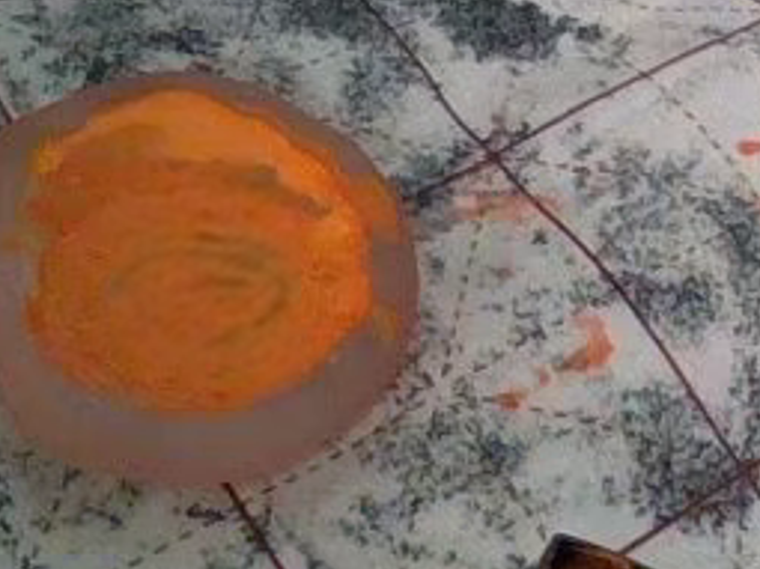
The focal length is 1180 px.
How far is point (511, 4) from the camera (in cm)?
32.7
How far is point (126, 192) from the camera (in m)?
0.256
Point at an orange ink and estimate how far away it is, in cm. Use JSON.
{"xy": [204, 272], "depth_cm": 24.9}
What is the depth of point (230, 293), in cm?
24.8
